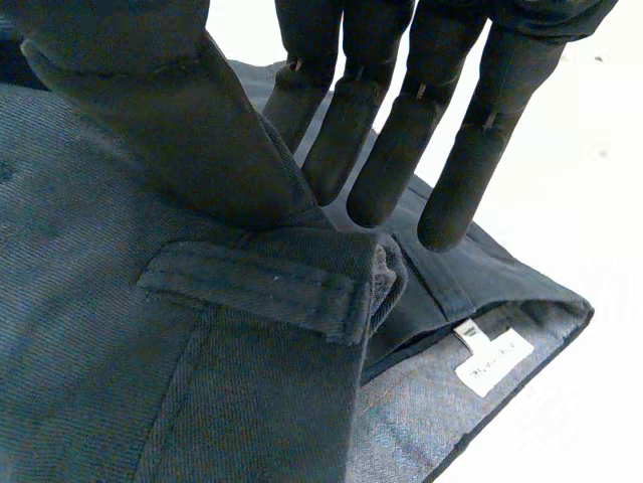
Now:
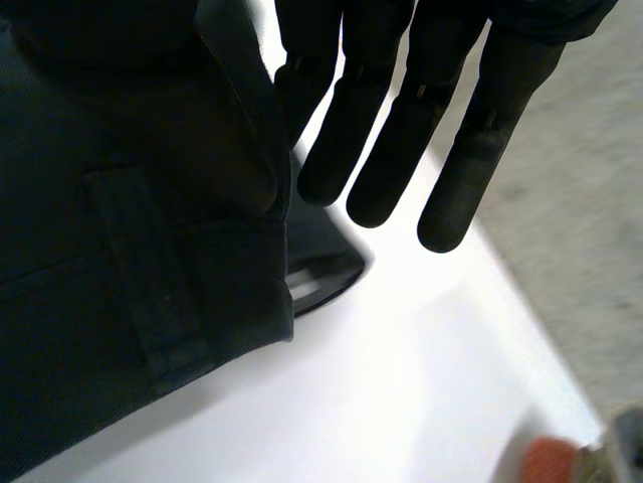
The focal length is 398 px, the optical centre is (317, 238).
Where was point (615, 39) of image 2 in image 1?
out of view
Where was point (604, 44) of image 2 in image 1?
out of view
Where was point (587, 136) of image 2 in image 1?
out of view
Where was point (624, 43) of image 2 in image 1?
out of view
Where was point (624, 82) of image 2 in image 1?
out of view
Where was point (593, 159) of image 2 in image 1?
out of view
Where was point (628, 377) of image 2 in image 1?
out of view
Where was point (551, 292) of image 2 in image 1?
out of view
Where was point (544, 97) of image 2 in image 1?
[581, 54]
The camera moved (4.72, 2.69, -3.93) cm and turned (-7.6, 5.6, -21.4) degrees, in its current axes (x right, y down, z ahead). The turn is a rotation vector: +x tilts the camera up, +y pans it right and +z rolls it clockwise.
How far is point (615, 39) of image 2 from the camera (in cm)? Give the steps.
Match in image 1: out of view, so can't triangulate
Depth ≈ 47.8 cm
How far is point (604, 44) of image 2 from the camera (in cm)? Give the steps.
Match in image 1: out of view, so can't triangulate
Depth ≈ 48.5 cm
